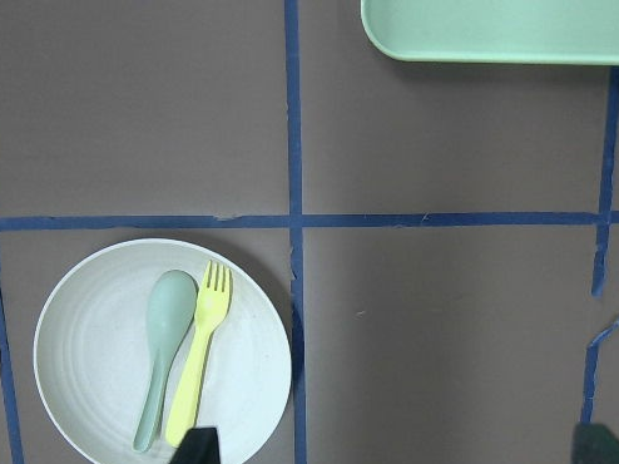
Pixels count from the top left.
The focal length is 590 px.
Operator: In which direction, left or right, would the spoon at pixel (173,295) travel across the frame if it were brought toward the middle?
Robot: Right
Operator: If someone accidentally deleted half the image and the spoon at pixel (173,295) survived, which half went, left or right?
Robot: Right
